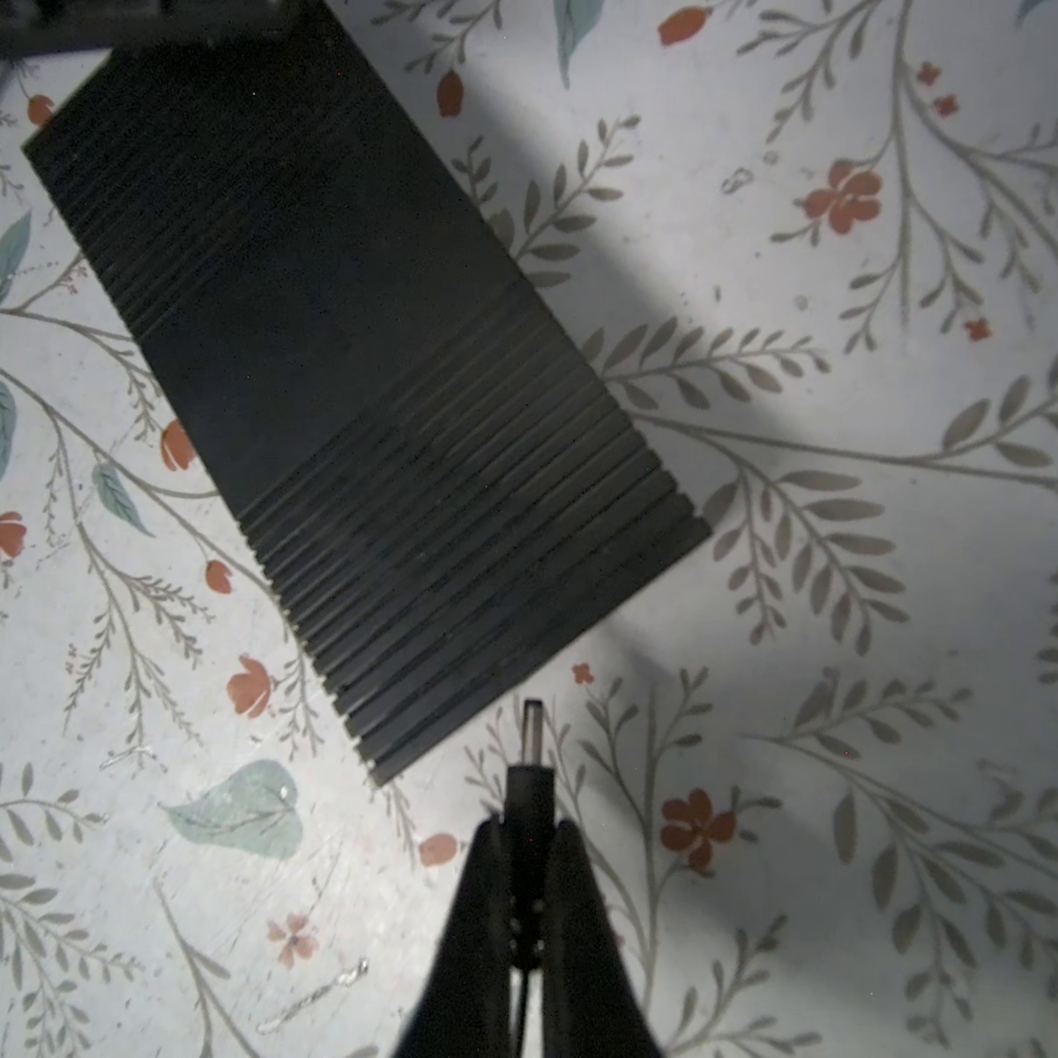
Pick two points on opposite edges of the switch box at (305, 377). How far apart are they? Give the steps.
Actual size ≈ 6.4 cm
Opposite edges: (201, 455), (497, 237)
Size in the image = sqrt((497 - 201)^2 + (455 - 237)^2) = 368 px
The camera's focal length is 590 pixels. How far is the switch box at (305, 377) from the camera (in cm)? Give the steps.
Distance = focal length * actual size / size in the image = 590 * 6.4 / 368 = 10.3 cm
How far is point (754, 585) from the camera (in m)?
0.111
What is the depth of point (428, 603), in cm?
9.6
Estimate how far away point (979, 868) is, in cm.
10.0
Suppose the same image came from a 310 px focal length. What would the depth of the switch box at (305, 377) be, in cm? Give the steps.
Distance = focal length * actual size / size in the image = 310 * 6.4 / 368 = 5.4 cm
